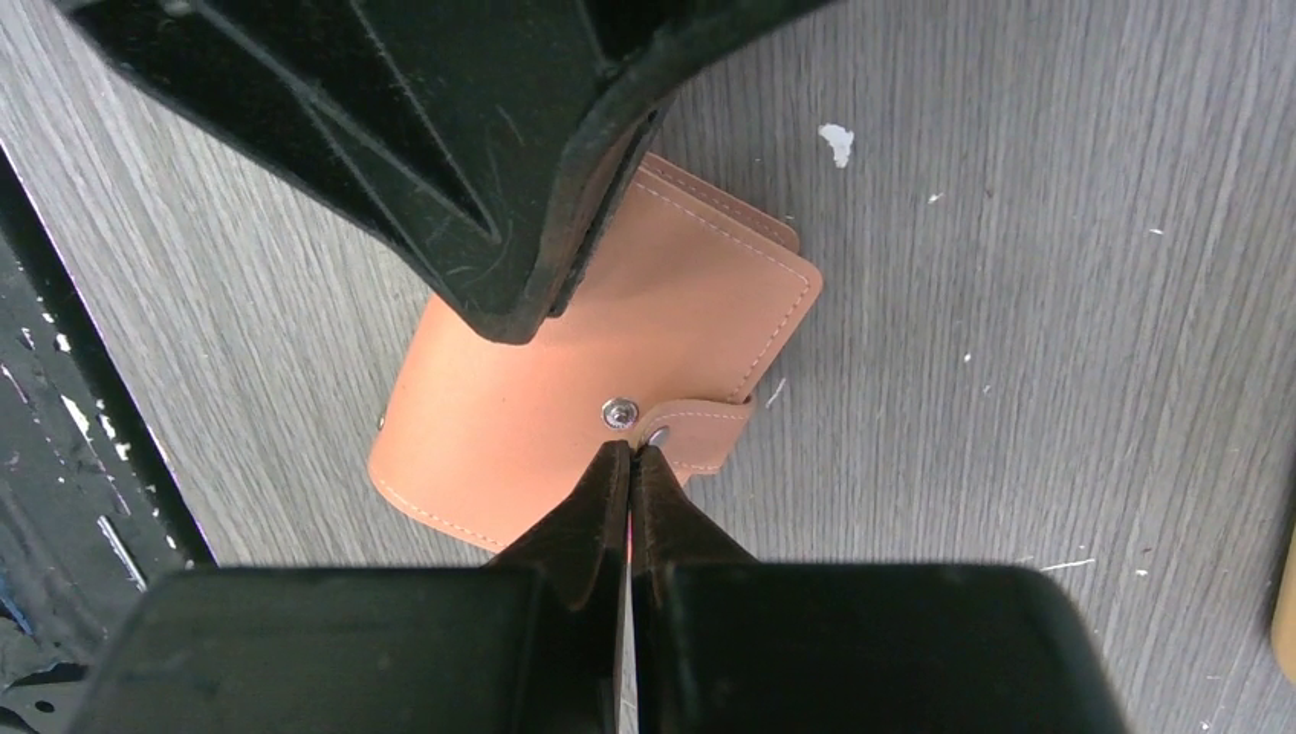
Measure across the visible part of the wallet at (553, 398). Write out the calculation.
Physical span: about 11.9 cm
Opposite edges: (394, 504), (797, 237)
Span in pixels = sqrt((797 - 394)^2 + (504 - 237)^2) = 483 px
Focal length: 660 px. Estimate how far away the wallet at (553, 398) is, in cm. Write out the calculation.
Depth = focal length * physical span / span in pixels = 660 * 11.9 / 483 = 16.3 cm
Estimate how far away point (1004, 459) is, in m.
0.19
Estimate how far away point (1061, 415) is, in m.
0.18
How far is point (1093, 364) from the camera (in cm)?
17.4
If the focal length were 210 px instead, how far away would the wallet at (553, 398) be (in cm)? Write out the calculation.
Depth = focal length * physical span / span in pixels = 210 * 11.9 / 483 = 5.2 cm
